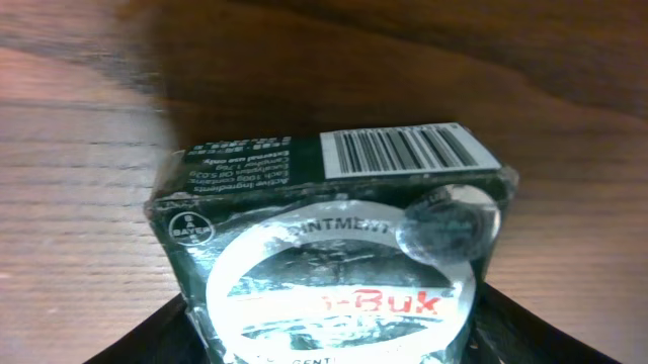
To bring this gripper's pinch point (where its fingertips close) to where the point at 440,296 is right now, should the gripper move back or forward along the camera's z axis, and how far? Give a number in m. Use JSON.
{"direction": "back", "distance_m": 0.028}

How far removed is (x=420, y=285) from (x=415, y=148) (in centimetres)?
2.7

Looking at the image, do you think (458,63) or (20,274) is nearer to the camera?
(458,63)

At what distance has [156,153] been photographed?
0.075 metres

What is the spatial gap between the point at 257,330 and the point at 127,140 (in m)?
0.050

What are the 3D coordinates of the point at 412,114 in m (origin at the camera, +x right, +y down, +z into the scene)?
(0.020, -0.015, 0.073)

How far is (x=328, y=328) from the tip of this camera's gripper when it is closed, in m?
0.026

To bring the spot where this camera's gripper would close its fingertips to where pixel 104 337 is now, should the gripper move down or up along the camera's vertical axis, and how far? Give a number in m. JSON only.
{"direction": "down", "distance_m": 0.018}

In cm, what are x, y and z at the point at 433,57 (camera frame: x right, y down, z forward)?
(2.3, -2.5, 6.6)

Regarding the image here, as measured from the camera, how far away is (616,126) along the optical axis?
0.076 m

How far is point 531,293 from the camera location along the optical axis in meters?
0.108

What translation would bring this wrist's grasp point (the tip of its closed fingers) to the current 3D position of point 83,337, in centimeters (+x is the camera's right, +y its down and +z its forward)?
(-8.0, 1.8, 1.5)

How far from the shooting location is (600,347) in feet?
0.420

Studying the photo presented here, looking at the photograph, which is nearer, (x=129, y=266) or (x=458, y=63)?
(x=458, y=63)

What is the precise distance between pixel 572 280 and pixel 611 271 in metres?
0.012

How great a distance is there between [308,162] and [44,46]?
5.5 centimetres

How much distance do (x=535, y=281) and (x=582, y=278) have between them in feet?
0.052

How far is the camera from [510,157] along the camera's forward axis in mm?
80

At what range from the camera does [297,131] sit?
74 mm

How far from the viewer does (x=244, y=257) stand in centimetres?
6.0

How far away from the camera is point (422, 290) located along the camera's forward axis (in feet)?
0.215

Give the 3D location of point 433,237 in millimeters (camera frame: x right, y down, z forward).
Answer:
(21, 10, 60)

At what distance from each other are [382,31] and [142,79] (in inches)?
1.92

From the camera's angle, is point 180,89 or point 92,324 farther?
point 92,324

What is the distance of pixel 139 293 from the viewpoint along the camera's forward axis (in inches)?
3.92
